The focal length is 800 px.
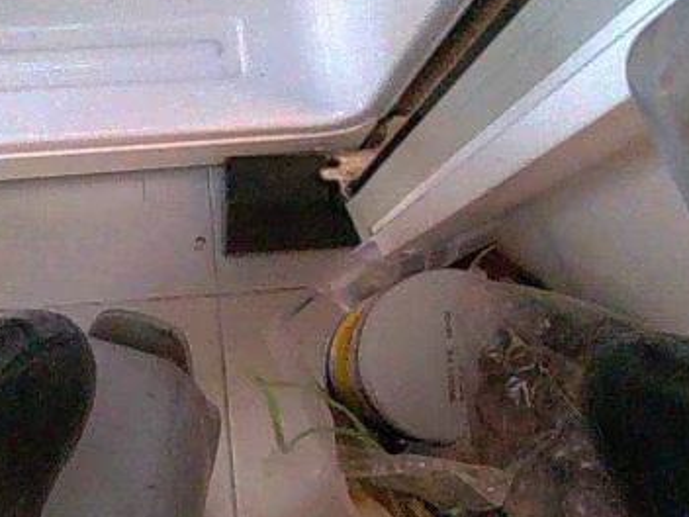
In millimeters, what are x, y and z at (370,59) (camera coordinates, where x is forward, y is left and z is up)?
(442, -13, 108)

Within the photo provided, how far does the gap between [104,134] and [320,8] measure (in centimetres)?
15.0

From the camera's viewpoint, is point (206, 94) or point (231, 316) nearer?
point (206, 94)

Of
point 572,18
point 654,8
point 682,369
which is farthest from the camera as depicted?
point 572,18

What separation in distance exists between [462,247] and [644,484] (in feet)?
0.875

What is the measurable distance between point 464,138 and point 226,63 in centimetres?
25.1

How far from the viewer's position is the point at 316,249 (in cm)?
58.2

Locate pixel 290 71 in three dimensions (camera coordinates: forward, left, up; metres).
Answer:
(0.488, 0.034, 0.114)

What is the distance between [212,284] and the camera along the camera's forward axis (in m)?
0.578

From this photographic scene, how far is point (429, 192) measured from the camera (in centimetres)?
32.1

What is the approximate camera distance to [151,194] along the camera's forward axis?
573mm

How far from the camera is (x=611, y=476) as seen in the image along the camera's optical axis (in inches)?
4.07

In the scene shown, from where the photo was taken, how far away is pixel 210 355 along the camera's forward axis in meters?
0.575

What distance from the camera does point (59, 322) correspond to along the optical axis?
9.6 centimetres

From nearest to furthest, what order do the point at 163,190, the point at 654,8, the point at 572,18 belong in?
1. the point at 654,8
2. the point at 572,18
3. the point at 163,190

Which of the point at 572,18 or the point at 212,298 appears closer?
the point at 572,18

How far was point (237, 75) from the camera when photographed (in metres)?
0.484

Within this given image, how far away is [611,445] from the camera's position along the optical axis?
10.1cm

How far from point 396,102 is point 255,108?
0.091 meters

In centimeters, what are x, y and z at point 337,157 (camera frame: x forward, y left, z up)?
(52.6, 0.6, 6.6)

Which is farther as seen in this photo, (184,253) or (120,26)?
(184,253)

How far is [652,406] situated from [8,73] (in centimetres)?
45.5

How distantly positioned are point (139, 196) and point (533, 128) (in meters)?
0.405
